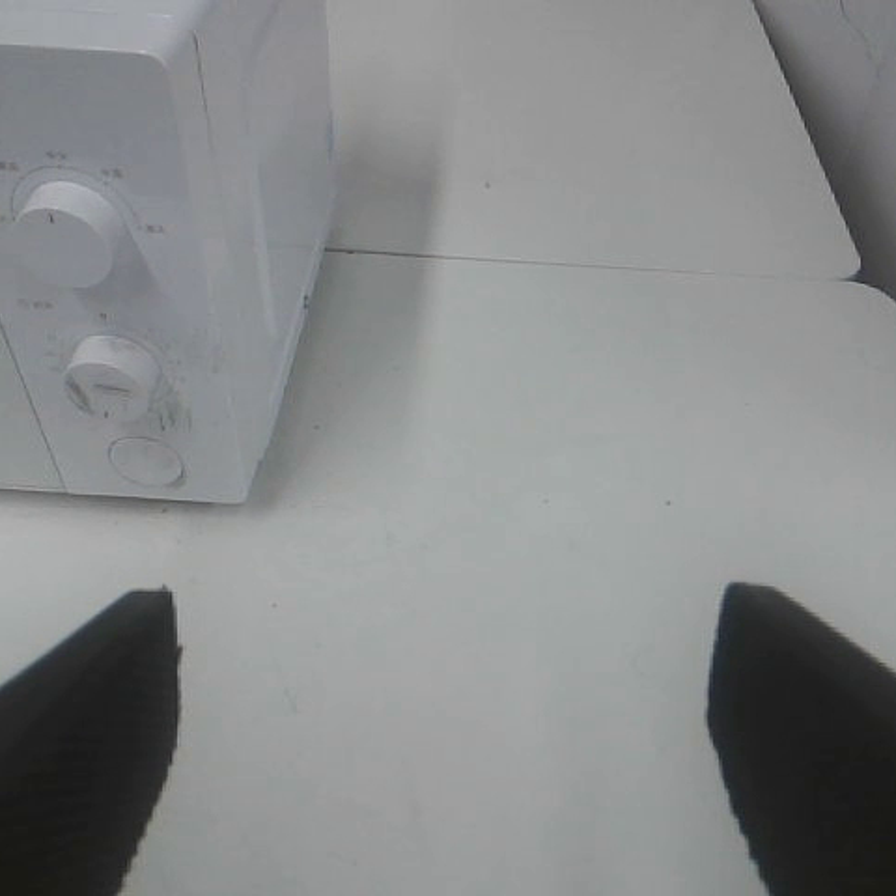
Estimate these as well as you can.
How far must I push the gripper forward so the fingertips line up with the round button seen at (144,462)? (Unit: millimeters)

About 319 millimeters

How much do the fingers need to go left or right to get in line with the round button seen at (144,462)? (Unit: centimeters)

Left 14.0 centimeters

